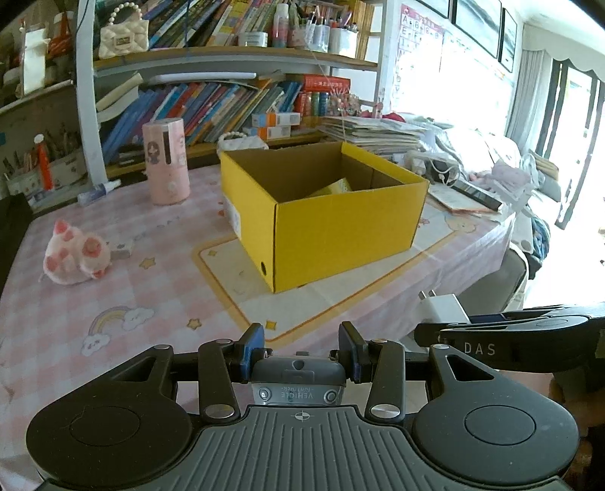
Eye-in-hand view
Determine whether point 330,190 or point 233,122 is closer to the camera.
A. point 233,122
B. point 330,190
-> B
Quick one: depth of point 508,187?
A. 2.98 meters
B. 1.44 meters
C. 2.07 meters
D. 1.00 meters
-> D
Point 80,300 closer than 0.6 meters to the lens?
A. Yes
B. No
-> A
Length of the straight line joining point 350,205 and point 414,103?
A. 0.87 meters
B. 2.86 meters
C. 1.57 meters
D. 0.48 meters
-> C
